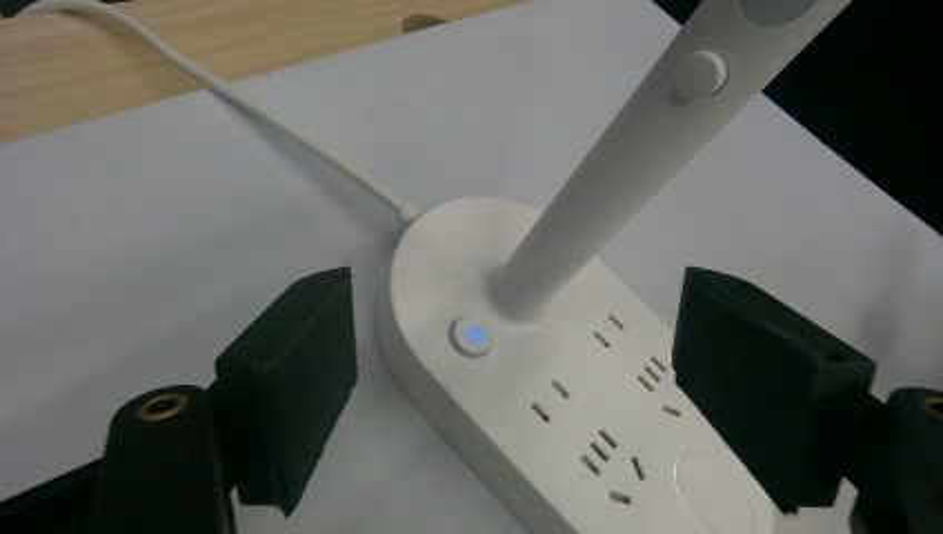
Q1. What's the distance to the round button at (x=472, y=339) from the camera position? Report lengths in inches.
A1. Around 6.8 in

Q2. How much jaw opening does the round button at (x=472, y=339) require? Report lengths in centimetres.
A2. Around 1.4 cm

